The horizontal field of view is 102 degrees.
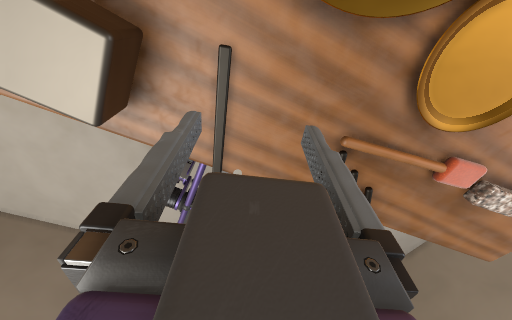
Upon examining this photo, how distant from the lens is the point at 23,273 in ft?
4.515

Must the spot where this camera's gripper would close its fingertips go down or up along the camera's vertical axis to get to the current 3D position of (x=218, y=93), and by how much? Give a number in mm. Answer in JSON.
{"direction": "up", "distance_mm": 73}

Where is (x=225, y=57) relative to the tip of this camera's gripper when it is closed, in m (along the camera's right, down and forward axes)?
(-0.039, -0.113, 0.116)

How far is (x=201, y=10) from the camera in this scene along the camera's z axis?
0.259m

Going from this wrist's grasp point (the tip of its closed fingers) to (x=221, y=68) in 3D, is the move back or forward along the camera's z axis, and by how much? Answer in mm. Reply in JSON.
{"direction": "forward", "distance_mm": 123}

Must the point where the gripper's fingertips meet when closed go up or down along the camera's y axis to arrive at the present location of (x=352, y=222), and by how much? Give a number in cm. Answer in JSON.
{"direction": "down", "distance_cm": 5.1}

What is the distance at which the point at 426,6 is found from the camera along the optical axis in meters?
0.245

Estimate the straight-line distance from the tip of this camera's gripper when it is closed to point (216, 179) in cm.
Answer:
12.2

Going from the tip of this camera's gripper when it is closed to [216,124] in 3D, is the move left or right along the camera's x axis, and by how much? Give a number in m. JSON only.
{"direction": "left", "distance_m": 0.062}

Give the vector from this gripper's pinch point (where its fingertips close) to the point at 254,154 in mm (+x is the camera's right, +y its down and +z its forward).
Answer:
(-1, 15, 214)

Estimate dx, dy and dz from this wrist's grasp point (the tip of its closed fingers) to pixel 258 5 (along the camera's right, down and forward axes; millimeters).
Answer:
(5, -165, 90)

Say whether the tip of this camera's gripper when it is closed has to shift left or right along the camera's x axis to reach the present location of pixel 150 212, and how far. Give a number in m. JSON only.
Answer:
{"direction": "left", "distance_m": 0.040}

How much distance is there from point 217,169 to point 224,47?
0.204 m

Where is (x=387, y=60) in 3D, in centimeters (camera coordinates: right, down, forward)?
(18.5, -14.0, 29.4)

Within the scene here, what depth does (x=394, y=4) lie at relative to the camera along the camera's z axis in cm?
24.5

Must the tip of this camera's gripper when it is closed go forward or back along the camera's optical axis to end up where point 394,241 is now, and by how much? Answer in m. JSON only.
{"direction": "back", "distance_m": 0.088}

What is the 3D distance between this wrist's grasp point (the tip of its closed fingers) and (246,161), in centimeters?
22.5

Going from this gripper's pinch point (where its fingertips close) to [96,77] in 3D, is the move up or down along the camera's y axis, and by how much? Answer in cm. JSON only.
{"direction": "up", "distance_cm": 6.4}
